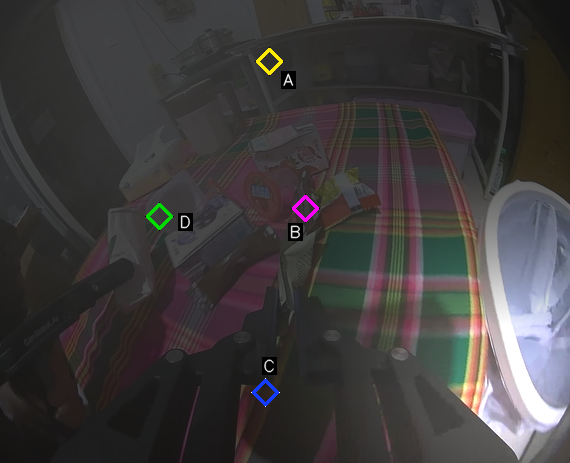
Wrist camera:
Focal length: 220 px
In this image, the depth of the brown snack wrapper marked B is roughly 7 in.
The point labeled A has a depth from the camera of 31 in.
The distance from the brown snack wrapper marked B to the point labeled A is 41 in.
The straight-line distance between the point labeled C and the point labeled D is 8 in.
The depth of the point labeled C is 4 in.
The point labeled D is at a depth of 8 in.
